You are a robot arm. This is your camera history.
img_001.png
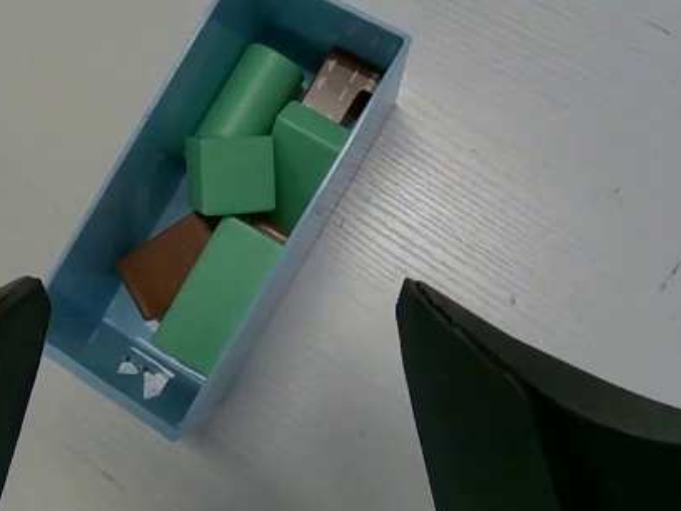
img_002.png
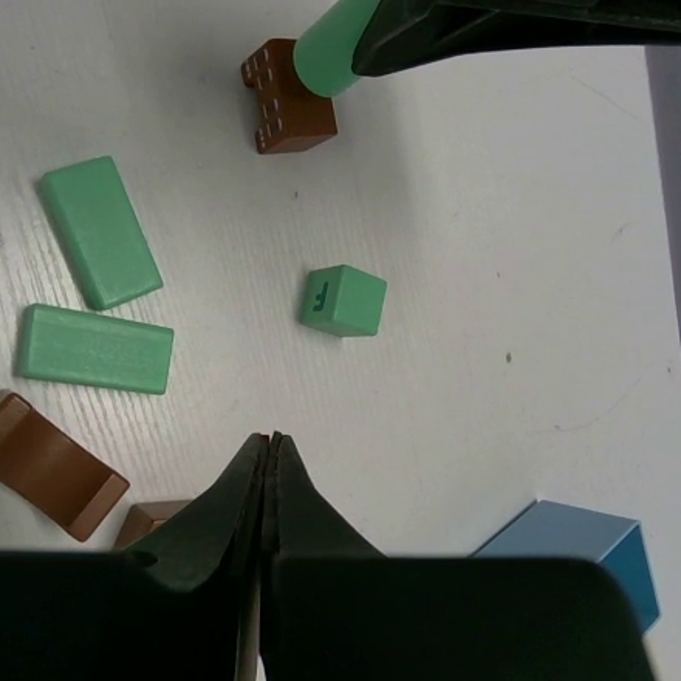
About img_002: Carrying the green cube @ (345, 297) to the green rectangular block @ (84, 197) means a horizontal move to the left in the frame.
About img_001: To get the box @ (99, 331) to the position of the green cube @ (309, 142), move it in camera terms 3.6 inches right, 3.2 inches up and 2.0 inches back.
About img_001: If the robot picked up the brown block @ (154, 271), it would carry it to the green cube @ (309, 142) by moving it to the right in the frame.
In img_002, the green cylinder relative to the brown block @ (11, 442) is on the right.
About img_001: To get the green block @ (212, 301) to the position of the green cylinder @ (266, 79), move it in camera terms 0.9 inches right, 3.6 inches up and 1.0 inches forward.
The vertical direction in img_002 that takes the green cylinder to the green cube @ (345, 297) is down.
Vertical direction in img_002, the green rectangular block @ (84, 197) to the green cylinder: up.
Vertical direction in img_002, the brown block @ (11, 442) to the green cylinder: up.
